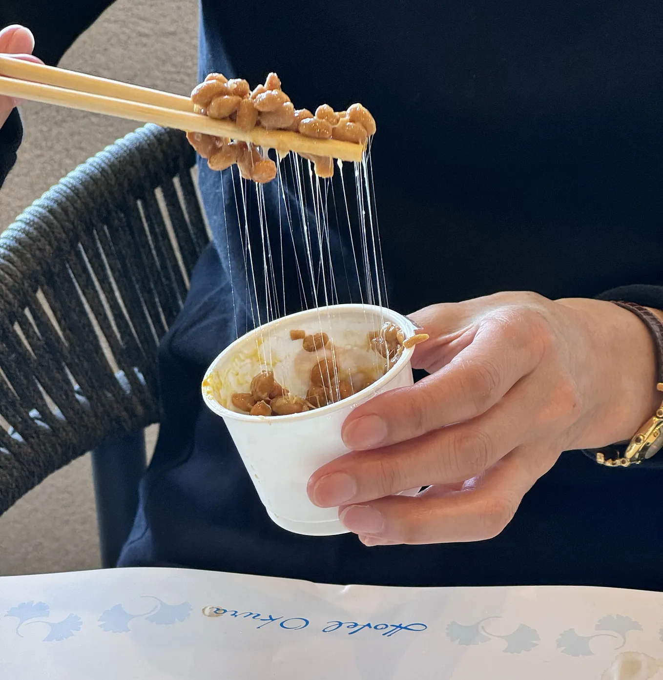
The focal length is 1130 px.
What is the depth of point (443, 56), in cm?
46.3
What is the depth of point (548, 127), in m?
0.47
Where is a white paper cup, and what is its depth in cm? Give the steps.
Position in the image: (306, 431)
Edge pixels: (269, 515), (339, 304)
Apparent size = sqrt((339 - 269)^2 + (515 - 304)^2) = 222 px
Real size: about 7.2 cm
Distance = focal length * real size / apparent size = 1130 * 7.2 / 222 = 36.6 cm
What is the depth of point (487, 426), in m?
0.36
